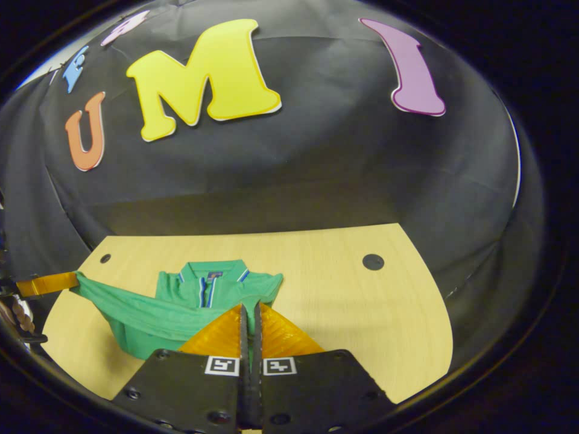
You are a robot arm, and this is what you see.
the spot at pixel column 208, row 281 camera range - 389 mm
the spot at pixel column 269, row 114/the spot at pixel column 412, row 239 farther from lens - The spot at pixel column 412, row 239
deeper object, the spot at pixel column 303, row 110 vs the spot at pixel column 391, row 282 - The spot at pixel column 391, row 282
the spot at pixel column 217, row 263 range from camera - 436 mm
the spot at pixel column 412, row 239 to the spot at pixel column 303, row 110 dist - 502 mm
the spot at pixel column 376, row 243 range from camera - 474 mm
